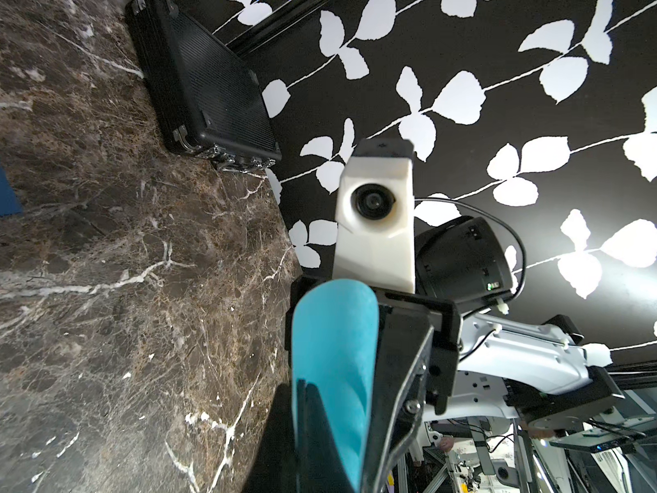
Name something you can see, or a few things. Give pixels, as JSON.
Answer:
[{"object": "sheet", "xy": [334, 342]}]

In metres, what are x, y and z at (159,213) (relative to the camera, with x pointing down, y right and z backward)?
(-0.040, -0.214, -0.326)

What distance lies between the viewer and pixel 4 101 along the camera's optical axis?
20.0 centimetres

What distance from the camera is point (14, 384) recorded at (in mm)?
170

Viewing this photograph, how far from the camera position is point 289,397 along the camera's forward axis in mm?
87

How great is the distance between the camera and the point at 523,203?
672 millimetres

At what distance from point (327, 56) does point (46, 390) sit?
0.744 m

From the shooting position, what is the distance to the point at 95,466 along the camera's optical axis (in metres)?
0.204

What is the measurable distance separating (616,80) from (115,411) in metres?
0.933

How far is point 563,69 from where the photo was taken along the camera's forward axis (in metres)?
0.596

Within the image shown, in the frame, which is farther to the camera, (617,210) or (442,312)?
(617,210)

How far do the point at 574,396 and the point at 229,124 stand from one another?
1.807 ft

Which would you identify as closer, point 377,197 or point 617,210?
point 377,197

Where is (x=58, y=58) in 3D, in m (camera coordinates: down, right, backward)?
(-0.180, -0.277, -0.251)

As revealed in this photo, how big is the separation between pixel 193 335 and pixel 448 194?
2.050ft

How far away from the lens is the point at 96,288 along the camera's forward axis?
23.5 cm

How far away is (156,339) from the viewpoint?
0.919 ft

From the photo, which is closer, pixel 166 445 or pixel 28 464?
pixel 28 464
